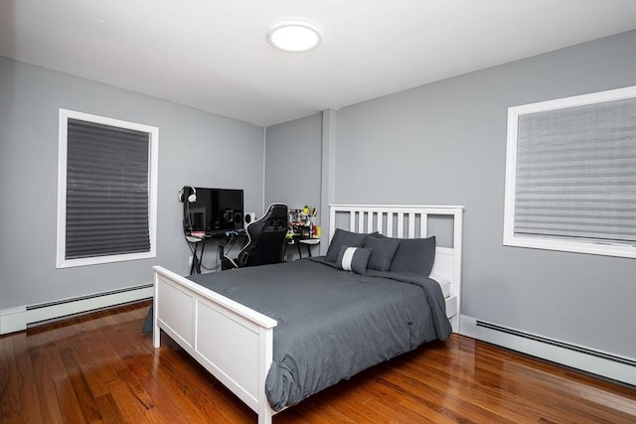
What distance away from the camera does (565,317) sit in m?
2.43

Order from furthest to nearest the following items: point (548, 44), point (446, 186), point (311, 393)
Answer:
point (446, 186)
point (548, 44)
point (311, 393)

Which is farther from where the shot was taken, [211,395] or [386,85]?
[386,85]

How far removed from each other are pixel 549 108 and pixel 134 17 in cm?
325

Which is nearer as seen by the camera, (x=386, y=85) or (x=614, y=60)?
(x=614, y=60)

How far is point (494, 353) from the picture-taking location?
2611mm

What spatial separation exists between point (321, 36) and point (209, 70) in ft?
4.25

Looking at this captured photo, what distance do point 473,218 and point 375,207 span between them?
1.06 meters

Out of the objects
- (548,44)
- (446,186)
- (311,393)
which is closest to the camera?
(311,393)

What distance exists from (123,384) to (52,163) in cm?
237

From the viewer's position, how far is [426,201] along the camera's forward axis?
3236 millimetres

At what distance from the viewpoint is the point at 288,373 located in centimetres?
152

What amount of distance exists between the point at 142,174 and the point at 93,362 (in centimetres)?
222

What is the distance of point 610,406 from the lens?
1.91 metres

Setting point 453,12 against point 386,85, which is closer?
point 453,12

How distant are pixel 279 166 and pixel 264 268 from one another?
230 centimetres

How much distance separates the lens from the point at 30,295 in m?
2.95

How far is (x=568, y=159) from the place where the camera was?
2.44 m

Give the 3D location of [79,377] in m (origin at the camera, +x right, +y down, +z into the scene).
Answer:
(-1.64, 1.14, 2.09)

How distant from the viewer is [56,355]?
2.38m

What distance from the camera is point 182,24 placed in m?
2.21

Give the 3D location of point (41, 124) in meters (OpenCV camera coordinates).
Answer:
(-2.71, -0.86, 2.98)

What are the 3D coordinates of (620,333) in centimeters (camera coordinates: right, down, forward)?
(220, 88, 221)
